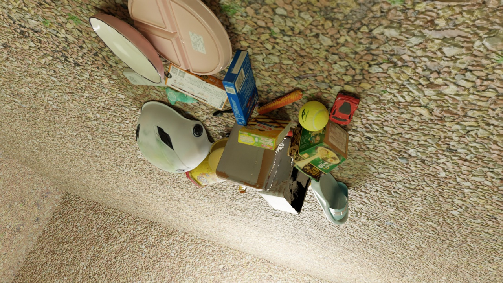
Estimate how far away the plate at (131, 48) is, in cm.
78.4
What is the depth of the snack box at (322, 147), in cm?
85.2
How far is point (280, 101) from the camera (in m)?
0.817
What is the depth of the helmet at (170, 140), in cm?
111.7
